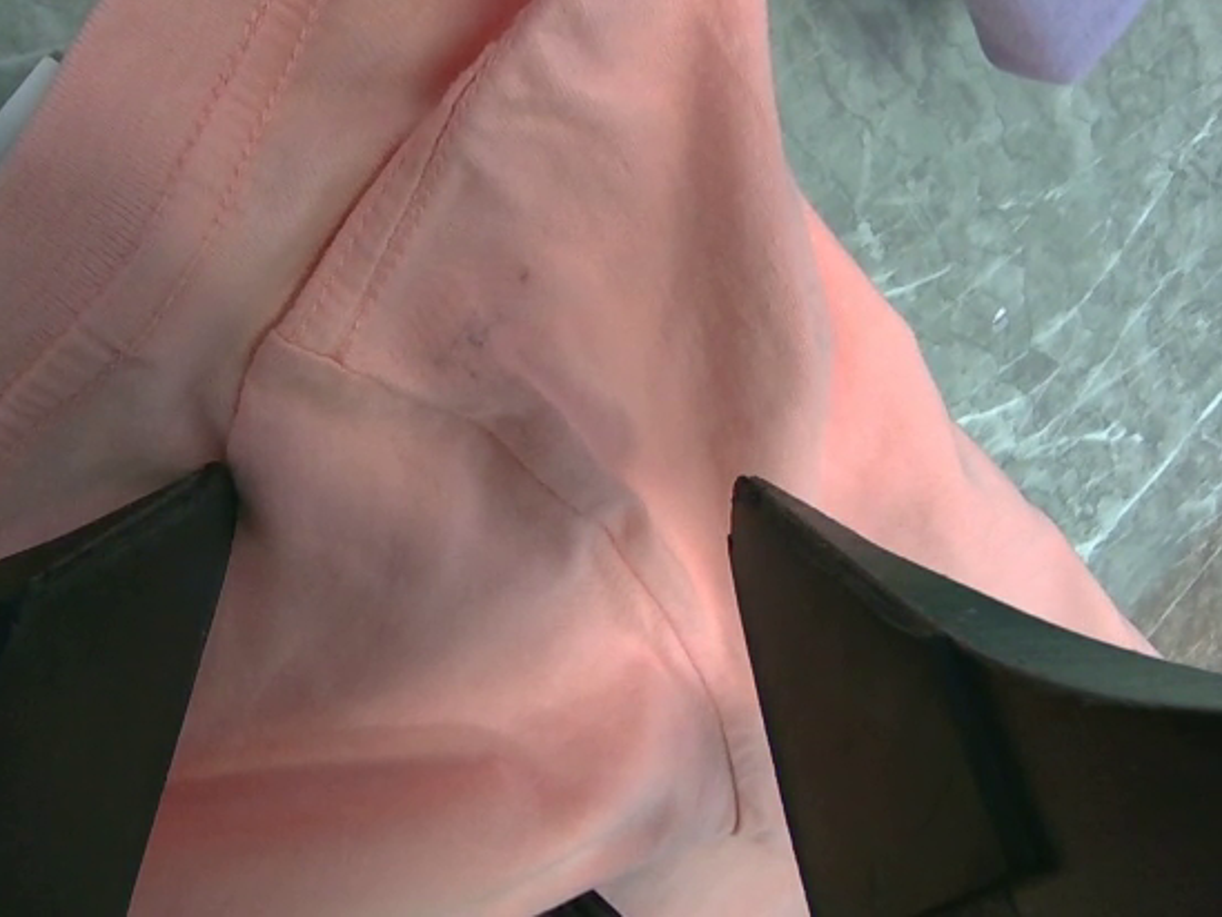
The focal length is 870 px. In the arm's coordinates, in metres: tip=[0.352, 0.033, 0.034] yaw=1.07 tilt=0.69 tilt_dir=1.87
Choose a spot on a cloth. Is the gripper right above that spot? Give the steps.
Cloth: pixel (397, 210)
Going straight down, the gripper lands at: (429, 445)
Offset right in the picture: about -0.005 m
Offset up in the picture: about 0.045 m
Picture right, in the arm's axes = (cos(yaw), sin(yaw)) = (cos(1.07), sin(1.07)) = (0.480, 0.877)
Picture up, in the arm's axes = (-sin(yaw), cos(yaw)) = (-0.877, 0.480)
Move = offset right * picture right + offset up * picture up = -0.005 * (0.480, 0.877) + 0.045 * (-0.877, 0.480) = (-0.042, 0.017) m
New position = tip + move = (0.352, 0.033) + (-0.042, 0.017) = (0.310, 0.050) m
Length of the move = sqrt((-0.042)^2 + 0.017^2) = 0.045 m
Lined up (within 0.02 m)? 0.045 >= 0.02, so no
